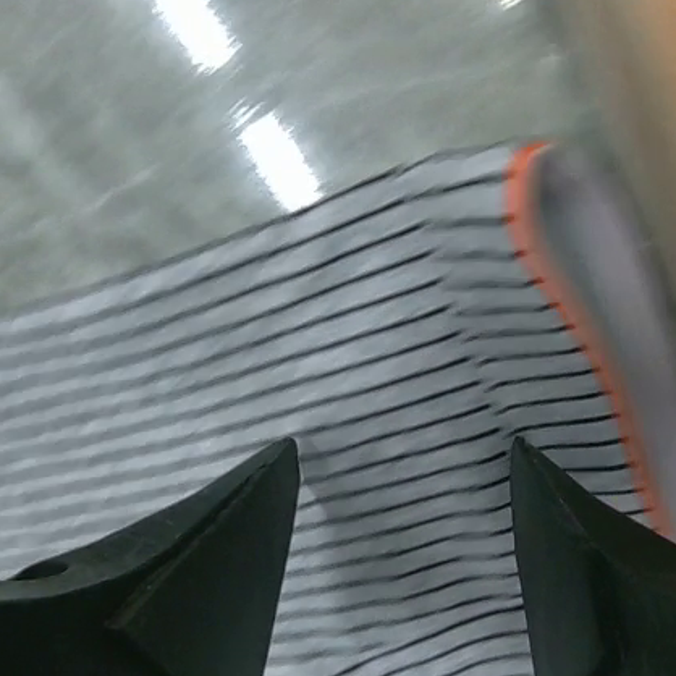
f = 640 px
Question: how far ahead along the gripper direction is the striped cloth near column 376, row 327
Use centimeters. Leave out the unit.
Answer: 2.0

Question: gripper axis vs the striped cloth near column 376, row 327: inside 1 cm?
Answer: No.

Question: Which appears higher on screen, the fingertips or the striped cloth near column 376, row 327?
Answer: The striped cloth near column 376, row 327.

